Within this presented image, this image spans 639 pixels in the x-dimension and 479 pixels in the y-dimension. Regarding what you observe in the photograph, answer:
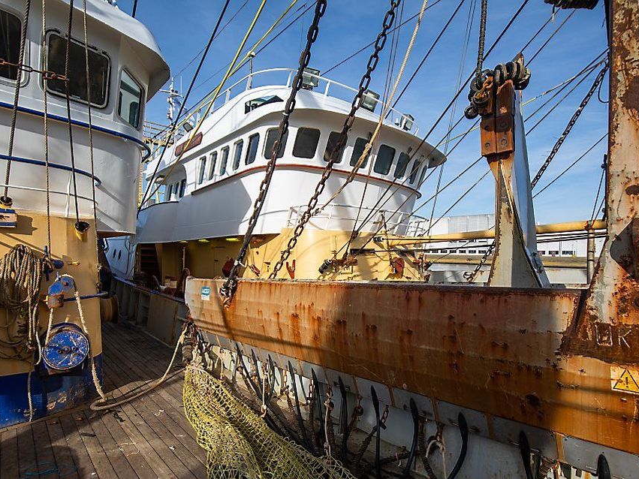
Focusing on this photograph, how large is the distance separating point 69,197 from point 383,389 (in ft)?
14.7

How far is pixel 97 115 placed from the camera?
5361mm

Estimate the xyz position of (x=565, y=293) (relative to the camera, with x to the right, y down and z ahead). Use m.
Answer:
(1.39, 0.31, 2.17)

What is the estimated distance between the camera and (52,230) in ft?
15.2

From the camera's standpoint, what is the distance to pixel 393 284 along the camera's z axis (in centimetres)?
316

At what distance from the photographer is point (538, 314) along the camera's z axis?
2.22m

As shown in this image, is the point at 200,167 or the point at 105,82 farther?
the point at 200,167

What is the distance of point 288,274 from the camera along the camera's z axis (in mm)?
6822

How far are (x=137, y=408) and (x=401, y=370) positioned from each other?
11.9 ft

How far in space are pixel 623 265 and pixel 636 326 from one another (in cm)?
32

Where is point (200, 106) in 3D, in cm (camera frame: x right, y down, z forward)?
(-332, -371, 1076)

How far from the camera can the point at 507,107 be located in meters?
2.99

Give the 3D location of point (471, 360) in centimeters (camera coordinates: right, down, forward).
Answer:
(98, 78, 248)

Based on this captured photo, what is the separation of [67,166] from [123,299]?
25.5 feet

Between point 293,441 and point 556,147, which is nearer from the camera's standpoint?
point 293,441

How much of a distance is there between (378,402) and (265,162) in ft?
19.4

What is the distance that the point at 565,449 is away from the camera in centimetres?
223

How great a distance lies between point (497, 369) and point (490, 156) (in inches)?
66.1

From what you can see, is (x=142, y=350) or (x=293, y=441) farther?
(x=142, y=350)

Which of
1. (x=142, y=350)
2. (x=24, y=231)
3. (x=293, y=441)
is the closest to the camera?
(x=293, y=441)

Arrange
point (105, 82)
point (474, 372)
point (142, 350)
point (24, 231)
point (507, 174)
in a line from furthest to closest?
point (142, 350)
point (105, 82)
point (24, 231)
point (507, 174)
point (474, 372)

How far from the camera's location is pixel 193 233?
32.9 ft

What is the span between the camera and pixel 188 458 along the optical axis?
3703 millimetres
